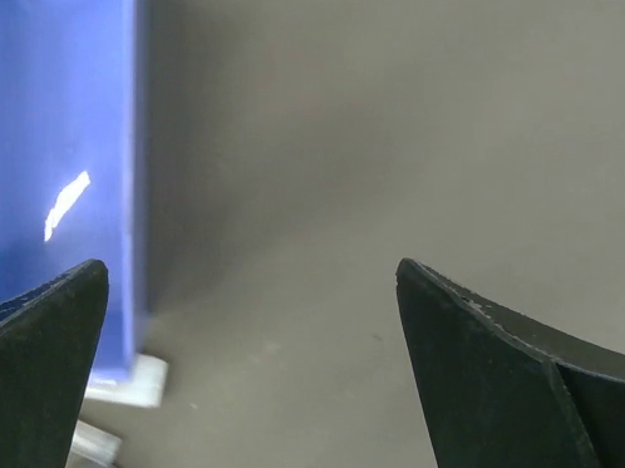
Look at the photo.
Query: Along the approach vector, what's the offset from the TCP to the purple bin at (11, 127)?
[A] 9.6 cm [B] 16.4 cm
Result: A
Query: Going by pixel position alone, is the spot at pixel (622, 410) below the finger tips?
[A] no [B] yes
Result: B
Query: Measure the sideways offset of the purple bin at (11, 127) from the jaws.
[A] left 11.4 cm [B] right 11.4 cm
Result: A
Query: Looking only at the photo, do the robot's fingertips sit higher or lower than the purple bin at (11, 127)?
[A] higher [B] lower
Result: B
